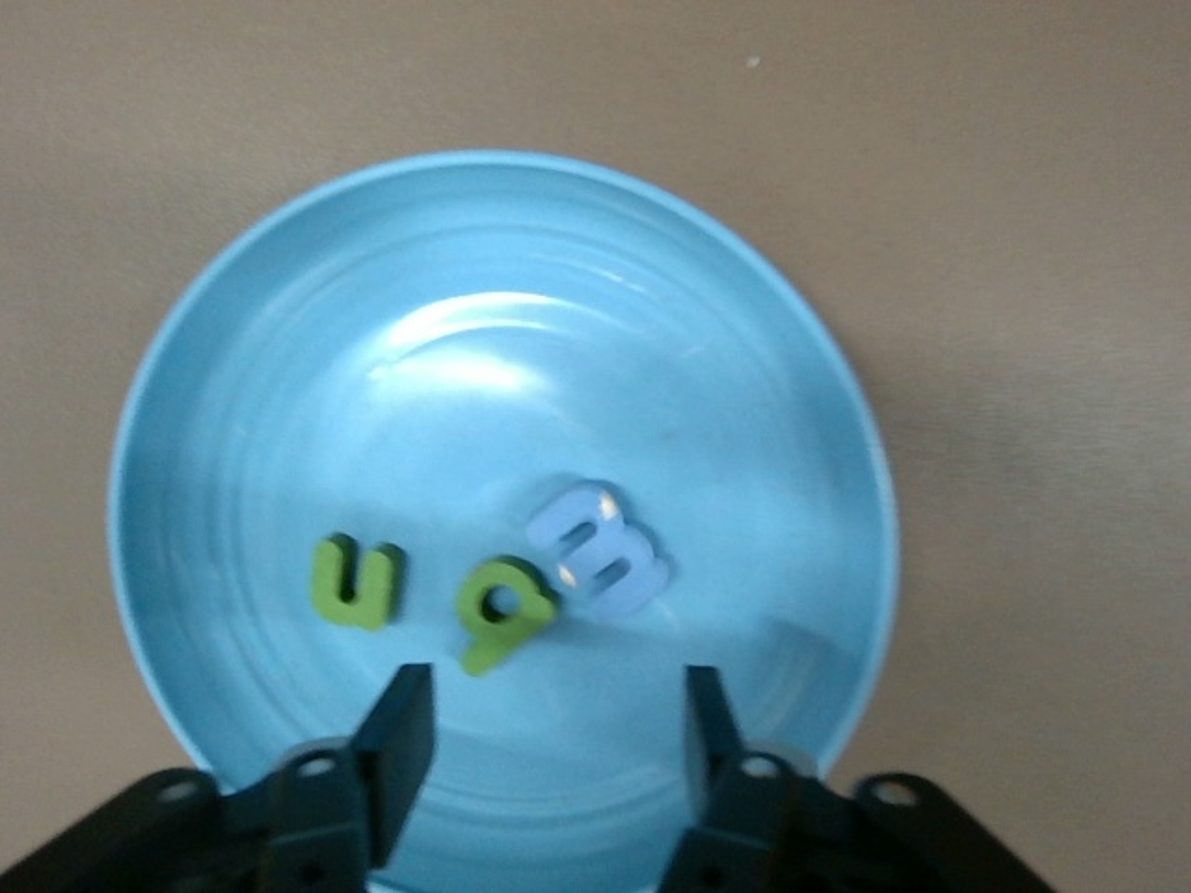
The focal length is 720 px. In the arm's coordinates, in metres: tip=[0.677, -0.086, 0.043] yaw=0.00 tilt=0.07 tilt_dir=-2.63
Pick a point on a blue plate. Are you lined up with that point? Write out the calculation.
Blue plate: at (453, 335)
Going straight down, the gripper lands at: (572, 659)
Offset right in the image ≈ -0.030 m
Offset up in the image ≈ 0.091 m
Image right, in the arm's axes = (cos(yaw), sin(yaw)) = (cos(0.00), sin(0.00)) = (1.000, 0.000)
Image up, in the arm's axes = (-sin(yaw), cos(yaw)) = (0.000, 1.000)
Move = offset right × image right + offset up × image up = -0.030 × (1.000, 0.000) + 0.091 × (0.000, 1.000) = (-0.030, 0.091) m
Goal = tip + move = (0.677, -0.086) + (-0.030, 0.091) = (0.647, 0.005) m
Distance to move = √((-0.030)² + 0.091²) = 0.096 m
Lined up (within 0.02 m)? 0.096 ≥ 0.02, so no
